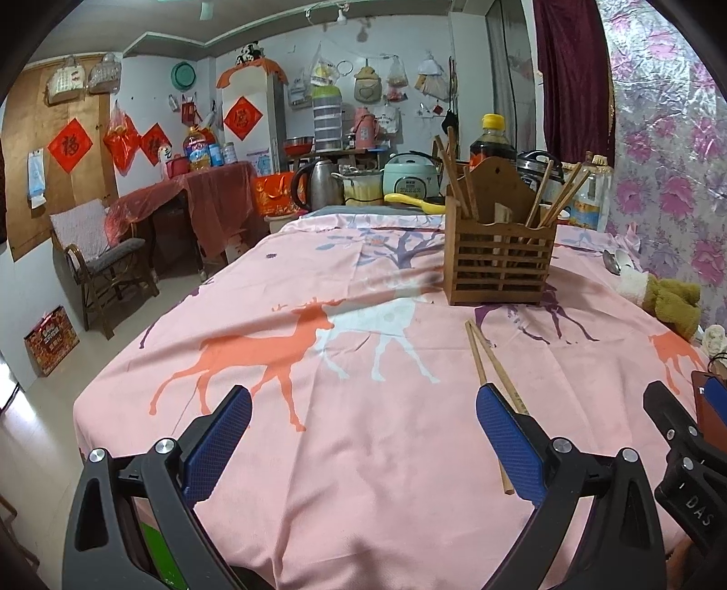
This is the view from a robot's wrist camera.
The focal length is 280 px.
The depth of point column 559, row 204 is 27 cm.
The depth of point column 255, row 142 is 206 cm.
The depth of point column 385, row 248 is 54 cm.
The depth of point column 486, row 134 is 33 cm.
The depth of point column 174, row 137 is 191 cm.
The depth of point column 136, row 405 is 21 cm.
